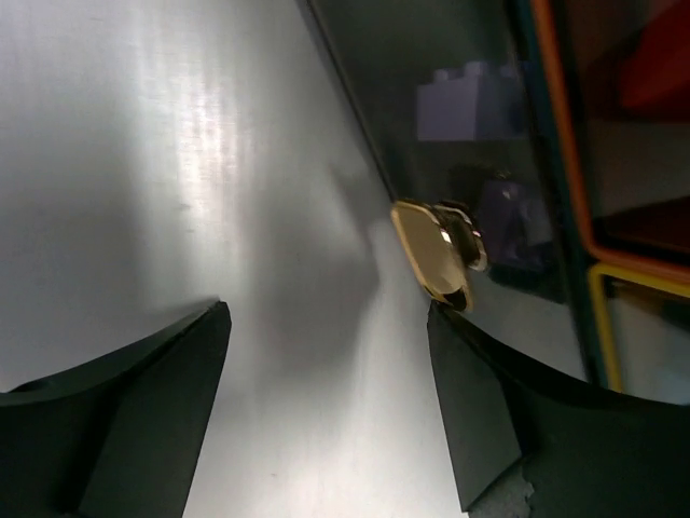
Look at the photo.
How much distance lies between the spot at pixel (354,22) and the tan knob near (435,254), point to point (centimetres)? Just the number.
7.3
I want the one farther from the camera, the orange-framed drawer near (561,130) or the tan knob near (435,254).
tan knob
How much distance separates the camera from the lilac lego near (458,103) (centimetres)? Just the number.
10.4
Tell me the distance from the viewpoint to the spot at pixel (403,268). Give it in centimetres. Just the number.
17.9
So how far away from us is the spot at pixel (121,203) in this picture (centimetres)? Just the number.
12.7
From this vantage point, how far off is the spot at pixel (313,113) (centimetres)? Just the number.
14.6
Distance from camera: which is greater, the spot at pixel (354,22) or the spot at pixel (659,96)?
spot at pixel (354,22)
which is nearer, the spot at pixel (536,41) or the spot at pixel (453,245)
spot at pixel (536,41)
